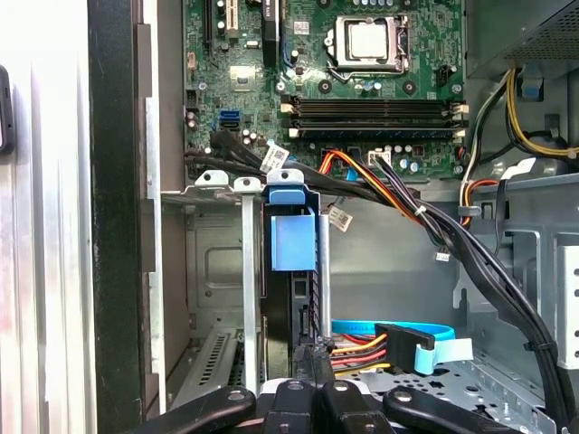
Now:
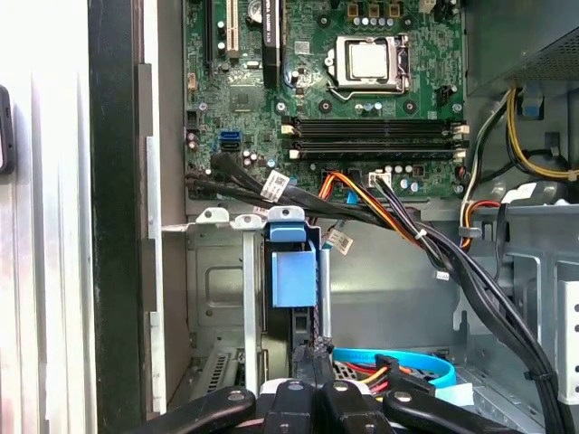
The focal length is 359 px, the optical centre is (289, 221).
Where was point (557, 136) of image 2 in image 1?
[557, 117]
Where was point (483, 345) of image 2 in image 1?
[483, 325]
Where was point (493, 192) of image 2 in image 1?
[493, 173]
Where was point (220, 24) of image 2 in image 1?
[219, 4]
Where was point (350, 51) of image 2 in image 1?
[350, 31]
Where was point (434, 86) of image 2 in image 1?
[434, 66]
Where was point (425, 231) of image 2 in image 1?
[425, 208]
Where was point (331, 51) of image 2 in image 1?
[331, 31]
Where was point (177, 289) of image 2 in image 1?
[177, 267]
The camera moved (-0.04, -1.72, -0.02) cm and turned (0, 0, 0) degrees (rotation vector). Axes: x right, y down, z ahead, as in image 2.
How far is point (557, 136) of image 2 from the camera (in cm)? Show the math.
Same point in image 1: (557, 117)
Lens distortion: small
Corrected for the turn = (557, 117) rotated by (0, 0, 0) degrees = (557, 117)
Shift in y = 117 - 136 = -19 px
Pixels from centre = 117 - 221 = -104 px
Depth = (focal length * move down - pixels from centre * move ahead) / shift = (359 * (-1.72) - (-104) * (-0.02)) / (-19) = (-617.48 - 2.08) / (-19) = -619.56 / (-19) = 32.6 cm
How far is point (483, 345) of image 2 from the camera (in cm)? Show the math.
Same point in image 1: (483, 325)
Lens distortion: small
Corrected for the turn = (483, 325) rotated by (0, 0, 0) degrees = (483, 325)
Shift in y = 325 - 345 = -20 px
Pixels from centre = 325 - 221 = 104 px
Depth = (focal length * move down - pixels from centre * move ahead) / shift = (359 * (-1.72) - 104 * (-0.02)) / (-20) = (-617.48 - (-2.08)) / (-20) = -615.4 / (-20) = 30.8 cm
